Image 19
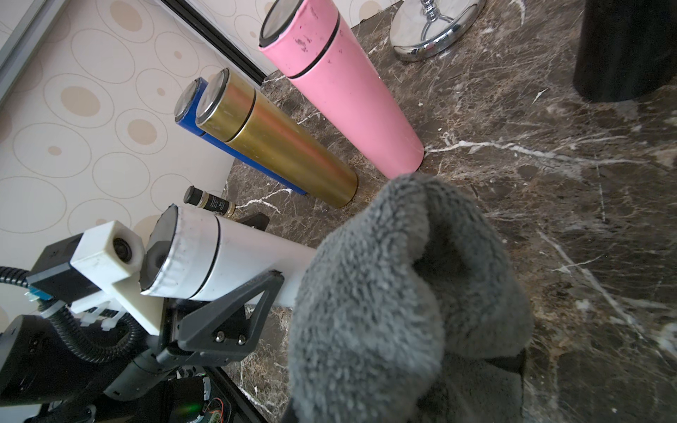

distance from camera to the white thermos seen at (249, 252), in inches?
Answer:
The white thermos seen at (249, 252) has a depth from the camera of 7.5 in.
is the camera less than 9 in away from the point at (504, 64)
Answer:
nope
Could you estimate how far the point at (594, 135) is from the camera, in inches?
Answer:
The point at (594, 135) has a depth from the camera of 8.4 in.
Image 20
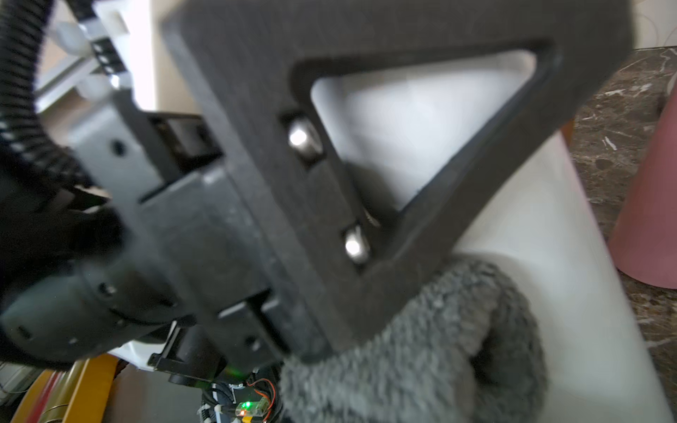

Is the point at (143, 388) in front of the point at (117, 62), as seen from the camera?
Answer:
nope
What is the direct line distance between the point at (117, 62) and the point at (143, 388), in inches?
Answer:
Measured in 3D, the distance from the point at (117, 62) to the point at (143, 388) is 25.9 in.
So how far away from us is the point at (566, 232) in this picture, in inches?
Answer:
The point at (566, 232) sits 2.5 in from the camera.
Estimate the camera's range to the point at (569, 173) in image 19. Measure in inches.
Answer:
The distance between the lens and the point at (569, 173) in image 19 is 8.5 in.
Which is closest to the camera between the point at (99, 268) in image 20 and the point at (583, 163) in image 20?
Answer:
When the point at (99, 268) in image 20 and the point at (583, 163) in image 20 are compared by distance to the camera, the closer is the point at (99, 268) in image 20.
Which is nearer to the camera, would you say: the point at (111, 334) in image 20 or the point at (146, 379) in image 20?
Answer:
Looking at the point at (111, 334) in image 20 and the point at (146, 379) in image 20, the camera sits closer to the point at (111, 334) in image 20.
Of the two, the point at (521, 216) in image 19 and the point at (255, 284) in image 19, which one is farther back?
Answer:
Between the point at (255, 284) in image 19 and the point at (521, 216) in image 19, the one that lies farther from the camera is the point at (521, 216) in image 19.
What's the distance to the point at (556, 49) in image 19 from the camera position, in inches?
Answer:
The depth of the point at (556, 49) in image 19 is 10.1 in.
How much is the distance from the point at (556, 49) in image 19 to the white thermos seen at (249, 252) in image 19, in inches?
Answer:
The distance separating the point at (556, 49) in image 19 and the white thermos seen at (249, 252) in image 19 is roughly 14.7 in.
